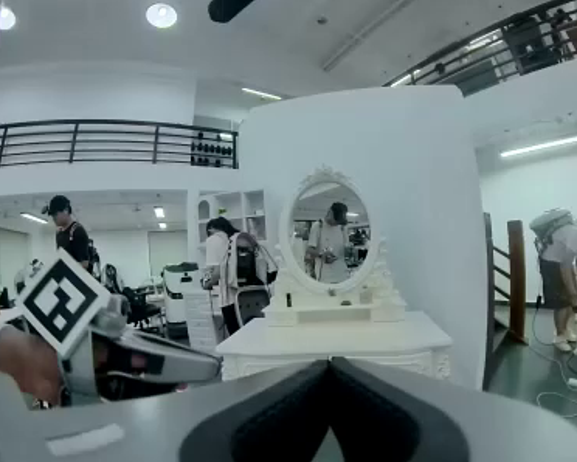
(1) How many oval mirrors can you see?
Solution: One
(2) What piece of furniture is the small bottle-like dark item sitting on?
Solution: It is on the white vanity table.
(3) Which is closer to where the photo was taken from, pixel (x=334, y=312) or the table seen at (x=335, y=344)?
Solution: the table seen at (x=335, y=344)
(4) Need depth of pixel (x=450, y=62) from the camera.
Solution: 2.4 m
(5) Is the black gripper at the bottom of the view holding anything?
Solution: No, nothing visible
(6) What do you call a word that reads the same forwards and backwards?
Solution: A palindrome
